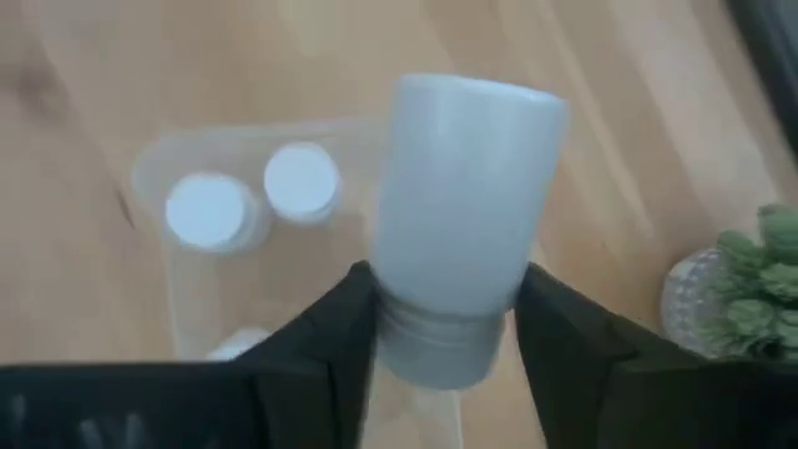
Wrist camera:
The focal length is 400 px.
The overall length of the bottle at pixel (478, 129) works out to 7.2 centimetres.
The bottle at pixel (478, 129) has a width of 3.6 centimetres.
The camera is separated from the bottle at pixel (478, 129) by 8.0 centimetres.
